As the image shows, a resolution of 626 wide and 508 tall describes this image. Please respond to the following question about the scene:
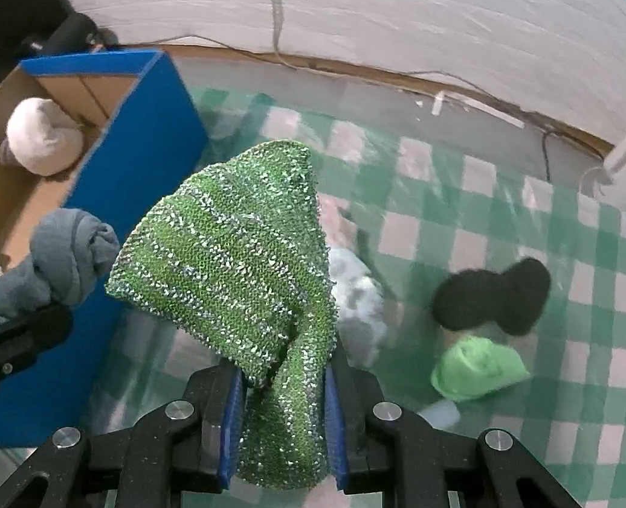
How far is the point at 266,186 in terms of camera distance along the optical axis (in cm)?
10.7

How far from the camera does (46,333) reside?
0.378 ft

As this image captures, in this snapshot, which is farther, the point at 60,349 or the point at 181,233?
the point at 60,349

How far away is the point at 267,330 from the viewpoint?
0.094 meters

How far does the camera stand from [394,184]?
0.992 feet

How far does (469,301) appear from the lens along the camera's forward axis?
24.4 cm

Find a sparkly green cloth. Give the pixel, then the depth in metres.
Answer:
[238, 266], 0.092 metres

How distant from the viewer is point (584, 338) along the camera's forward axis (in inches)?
10.11

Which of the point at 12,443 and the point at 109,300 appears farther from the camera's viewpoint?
the point at 109,300

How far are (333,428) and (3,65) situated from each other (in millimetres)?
1230

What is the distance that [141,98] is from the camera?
224 mm

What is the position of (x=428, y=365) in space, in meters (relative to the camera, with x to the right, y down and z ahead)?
(0.087, 0.083, 0.260)

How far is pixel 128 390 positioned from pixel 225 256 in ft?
0.699

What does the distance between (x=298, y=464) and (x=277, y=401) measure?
0.024 m

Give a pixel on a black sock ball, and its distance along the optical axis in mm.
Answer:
(495,298), 242 mm

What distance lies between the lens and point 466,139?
30.78 inches

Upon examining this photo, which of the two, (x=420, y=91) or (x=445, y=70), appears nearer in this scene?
(x=445, y=70)

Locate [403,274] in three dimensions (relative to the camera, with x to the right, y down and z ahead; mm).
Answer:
(71, 16, 284)

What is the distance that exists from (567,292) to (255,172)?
0.297m
